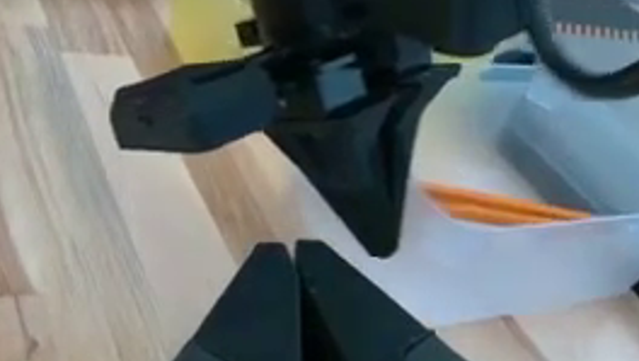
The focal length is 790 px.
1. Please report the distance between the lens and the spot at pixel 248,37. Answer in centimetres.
31.0 centimetres
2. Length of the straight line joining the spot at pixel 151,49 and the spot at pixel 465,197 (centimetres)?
20.6 centimetres
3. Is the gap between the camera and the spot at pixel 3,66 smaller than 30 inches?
Yes
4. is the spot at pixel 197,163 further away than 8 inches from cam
Yes
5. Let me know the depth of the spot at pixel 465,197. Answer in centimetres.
43.6 centimetres
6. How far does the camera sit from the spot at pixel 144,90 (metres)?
0.254 metres
